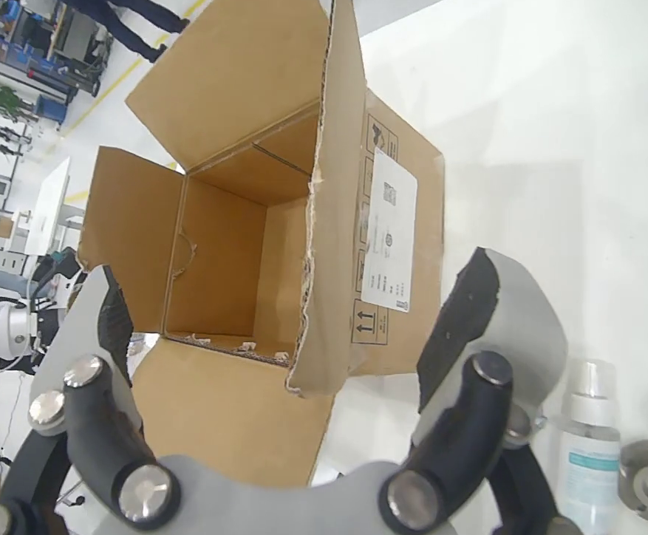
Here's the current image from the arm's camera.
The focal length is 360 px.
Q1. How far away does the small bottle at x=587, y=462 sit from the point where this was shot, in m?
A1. about 0.254 m

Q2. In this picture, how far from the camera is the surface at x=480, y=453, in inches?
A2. about 2.7 in

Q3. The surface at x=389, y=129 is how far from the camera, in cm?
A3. about 29.7 cm

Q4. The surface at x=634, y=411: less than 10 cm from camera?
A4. no

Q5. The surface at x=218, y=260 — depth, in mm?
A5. about 525 mm

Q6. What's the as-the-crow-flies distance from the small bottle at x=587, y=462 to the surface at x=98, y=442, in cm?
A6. about 31.3 cm

